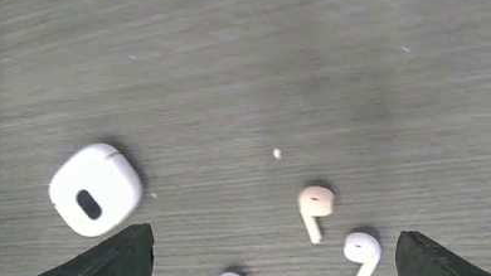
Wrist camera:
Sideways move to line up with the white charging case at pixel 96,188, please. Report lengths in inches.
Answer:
Left: 3.9in
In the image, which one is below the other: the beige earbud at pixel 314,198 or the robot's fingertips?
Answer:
The robot's fingertips
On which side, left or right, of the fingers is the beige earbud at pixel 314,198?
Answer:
Right
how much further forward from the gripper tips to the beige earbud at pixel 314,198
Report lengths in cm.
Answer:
Approx. 7.1cm
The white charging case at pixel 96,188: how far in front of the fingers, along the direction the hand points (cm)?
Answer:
Approx. 8.8cm
